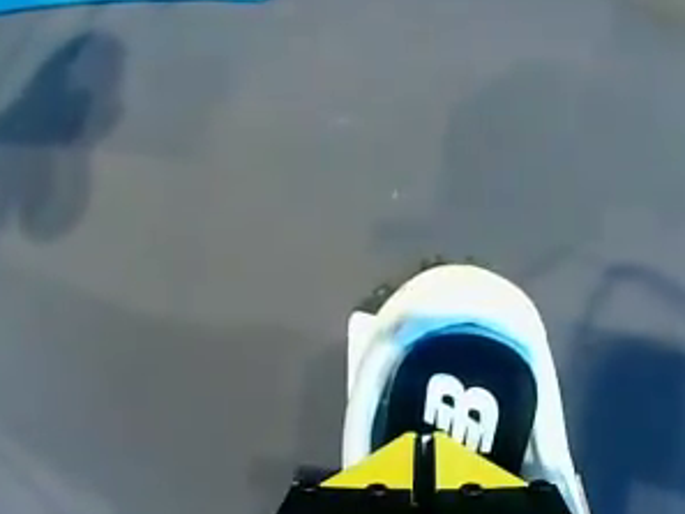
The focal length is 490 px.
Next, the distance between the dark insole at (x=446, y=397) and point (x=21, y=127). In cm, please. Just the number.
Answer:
37.6
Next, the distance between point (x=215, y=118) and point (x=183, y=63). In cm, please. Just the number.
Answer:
6.2
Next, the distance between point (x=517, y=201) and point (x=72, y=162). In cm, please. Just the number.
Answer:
30.9
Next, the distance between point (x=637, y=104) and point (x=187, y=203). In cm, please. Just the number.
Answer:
32.2
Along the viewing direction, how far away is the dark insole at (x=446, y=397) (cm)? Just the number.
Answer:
17.2
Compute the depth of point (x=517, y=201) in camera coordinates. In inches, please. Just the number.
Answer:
11.1
